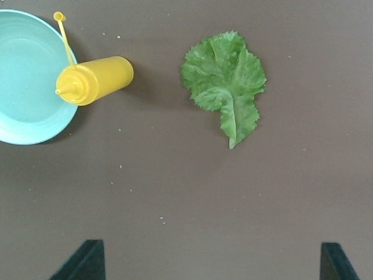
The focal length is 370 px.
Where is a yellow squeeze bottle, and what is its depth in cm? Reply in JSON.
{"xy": [95, 80], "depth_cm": 41.9}
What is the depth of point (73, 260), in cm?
13.0
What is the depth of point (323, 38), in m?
0.535
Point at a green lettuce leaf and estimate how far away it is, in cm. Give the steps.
Pixel: (227, 81)
Opposite edges: (198, 44), (257, 120)
Size in pixels = sqrt((257 - 198)^2 + (120 - 44)^2) = 96 px
Physical size: about 14.4 cm
Distance = focal length * physical size / size in pixels = 370 * 14.4 / 96 = 55.5 cm
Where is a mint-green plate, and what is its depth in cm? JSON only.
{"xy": [4, 77], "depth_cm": 55.5}
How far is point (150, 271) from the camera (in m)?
0.627
